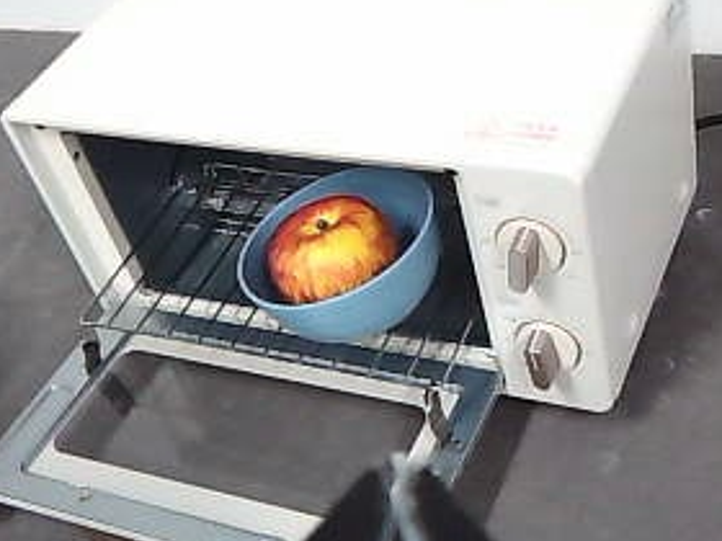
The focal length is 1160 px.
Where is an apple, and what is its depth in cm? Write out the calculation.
Pixel: (333, 243)
Edge pixels: (272, 274), (385, 218)
Size in the image = sqrt((385 - 272)^2 + (274 - 218)^2) = 126 px
Physical size ≈ 7.1 cm
Distance = focal length * physical size / size in the image = 1160 * 7.1 / 126 = 65.4 cm
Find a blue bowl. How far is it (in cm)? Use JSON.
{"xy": [372, 307], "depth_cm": 62.7}
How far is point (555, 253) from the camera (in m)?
0.584
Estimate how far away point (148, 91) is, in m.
0.667
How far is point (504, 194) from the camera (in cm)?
56.9
